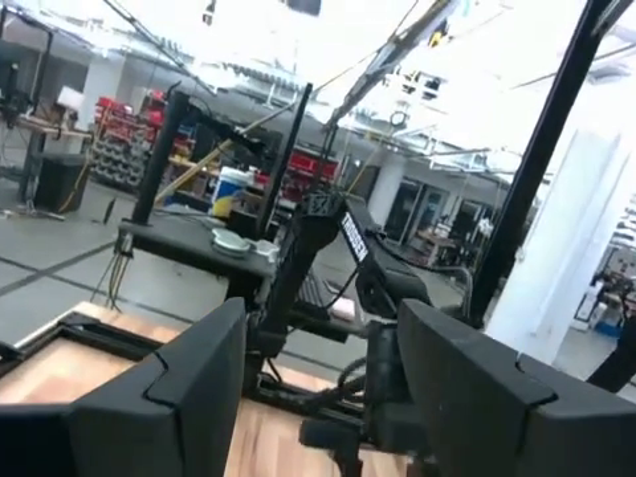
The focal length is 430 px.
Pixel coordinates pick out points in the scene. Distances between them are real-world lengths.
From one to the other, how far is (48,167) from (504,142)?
4.58 meters

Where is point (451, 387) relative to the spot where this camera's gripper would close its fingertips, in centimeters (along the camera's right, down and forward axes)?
(2.3, 0.7, -2.9)

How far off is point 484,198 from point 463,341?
4.89 m

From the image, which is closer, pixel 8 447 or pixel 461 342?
pixel 8 447

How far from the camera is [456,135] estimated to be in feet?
14.78

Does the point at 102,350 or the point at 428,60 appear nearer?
the point at 102,350

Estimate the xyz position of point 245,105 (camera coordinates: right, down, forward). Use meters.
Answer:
(-0.727, -1.329, 4.256)

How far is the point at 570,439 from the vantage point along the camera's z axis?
2.08 inches

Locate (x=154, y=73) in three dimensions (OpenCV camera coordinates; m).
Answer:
(-1.684, -1.696, 4.293)

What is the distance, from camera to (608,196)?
3.32m

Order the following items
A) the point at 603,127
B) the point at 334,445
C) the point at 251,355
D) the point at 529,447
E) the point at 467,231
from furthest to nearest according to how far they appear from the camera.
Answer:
the point at 467,231 → the point at 603,127 → the point at 251,355 → the point at 334,445 → the point at 529,447

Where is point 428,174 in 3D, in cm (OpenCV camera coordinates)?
(116.5, -68.0, 467.0)

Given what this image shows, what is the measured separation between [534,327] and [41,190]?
4640mm

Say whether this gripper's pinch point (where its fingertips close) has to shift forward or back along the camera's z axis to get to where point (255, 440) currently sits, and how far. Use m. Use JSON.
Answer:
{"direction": "forward", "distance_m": 0.608}

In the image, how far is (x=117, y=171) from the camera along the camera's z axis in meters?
4.50

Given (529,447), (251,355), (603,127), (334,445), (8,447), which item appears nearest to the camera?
(8,447)

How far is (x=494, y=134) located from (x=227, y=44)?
9.284 feet

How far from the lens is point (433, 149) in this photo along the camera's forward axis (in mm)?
4597

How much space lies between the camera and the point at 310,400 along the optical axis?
0.86 metres

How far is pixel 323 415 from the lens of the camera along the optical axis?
0.85 meters

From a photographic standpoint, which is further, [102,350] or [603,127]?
[603,127]

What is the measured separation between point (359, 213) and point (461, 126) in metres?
4.27

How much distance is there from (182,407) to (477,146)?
189.53 inches

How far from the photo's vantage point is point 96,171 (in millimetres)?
4489

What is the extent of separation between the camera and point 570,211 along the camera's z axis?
3.39m

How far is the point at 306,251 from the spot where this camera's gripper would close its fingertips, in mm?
596

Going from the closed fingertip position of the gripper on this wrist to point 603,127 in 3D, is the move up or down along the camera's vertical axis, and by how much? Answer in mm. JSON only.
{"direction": "up", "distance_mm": 842}
